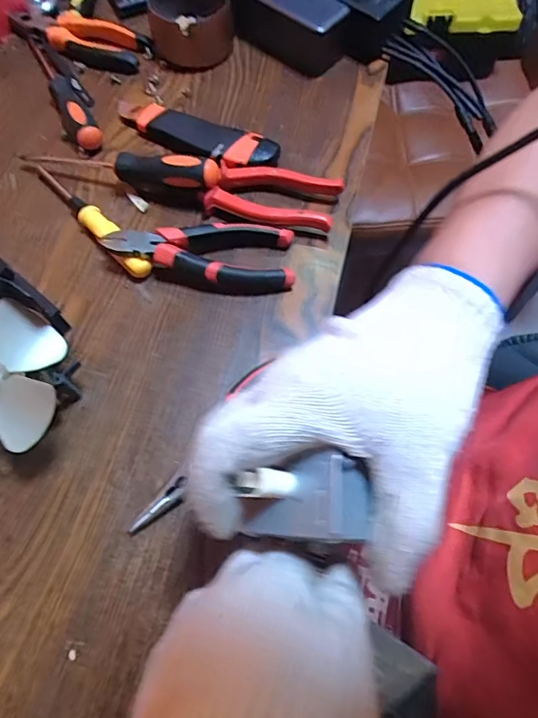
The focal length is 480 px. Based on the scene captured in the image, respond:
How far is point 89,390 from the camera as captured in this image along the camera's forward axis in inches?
14.61

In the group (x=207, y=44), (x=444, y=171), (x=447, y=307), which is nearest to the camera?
(x=447, y=307)

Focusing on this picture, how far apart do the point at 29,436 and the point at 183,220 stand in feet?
0.764

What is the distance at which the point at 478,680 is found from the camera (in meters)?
0.232

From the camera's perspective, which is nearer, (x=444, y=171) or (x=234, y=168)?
(x=234, y=168)

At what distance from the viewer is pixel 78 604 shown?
1.037 ft

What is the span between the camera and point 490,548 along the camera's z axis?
260 mm

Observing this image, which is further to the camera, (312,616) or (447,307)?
(447,307)

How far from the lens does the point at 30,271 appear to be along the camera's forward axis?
1.362 ft

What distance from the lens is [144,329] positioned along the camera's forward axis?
0.391 metres

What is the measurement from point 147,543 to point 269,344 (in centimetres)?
17.1

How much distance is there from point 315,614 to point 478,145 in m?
0.513

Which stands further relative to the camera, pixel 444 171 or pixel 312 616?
pixel 444 171

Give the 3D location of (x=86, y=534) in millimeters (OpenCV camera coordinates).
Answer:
(-126, 121, 333)

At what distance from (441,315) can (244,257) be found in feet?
0.756

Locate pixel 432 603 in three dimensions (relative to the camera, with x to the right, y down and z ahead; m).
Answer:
(0.095, 0.142, 0.279)

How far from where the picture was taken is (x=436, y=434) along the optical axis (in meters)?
0.209

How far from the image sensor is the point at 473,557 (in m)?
0.268

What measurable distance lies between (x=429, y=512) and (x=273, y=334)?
0.705 ft

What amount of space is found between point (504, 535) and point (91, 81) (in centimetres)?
55.2

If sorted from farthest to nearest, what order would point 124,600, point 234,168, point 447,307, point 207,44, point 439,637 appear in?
point 207,44 > point 234,168 > point 124,600 > point 439,637 > point 447,307

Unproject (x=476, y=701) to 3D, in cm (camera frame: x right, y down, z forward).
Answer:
(9.8, 16.1, 22.7)

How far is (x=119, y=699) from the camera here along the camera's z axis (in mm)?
296
